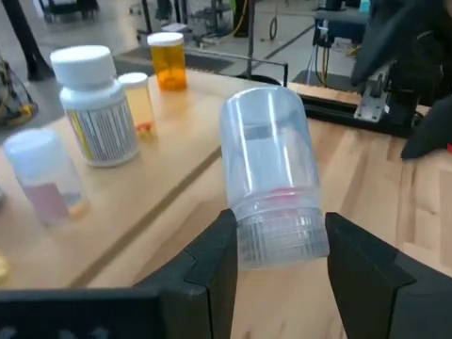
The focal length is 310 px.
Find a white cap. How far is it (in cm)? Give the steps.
Location: (83, 62)
Edge pixels: (54, 70), (112, 60)
Apparent span = sqrt((112 - 54)^2 + (70 - 60)^2) = 59 px
Real span ≈ 4.1 cm
Distance from the camera = focal length * real span / apparent span = 310 * 4.1 / 59 = 21.5 cm
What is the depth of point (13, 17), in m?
2.825
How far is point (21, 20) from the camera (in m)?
2.865
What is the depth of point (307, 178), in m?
0.100
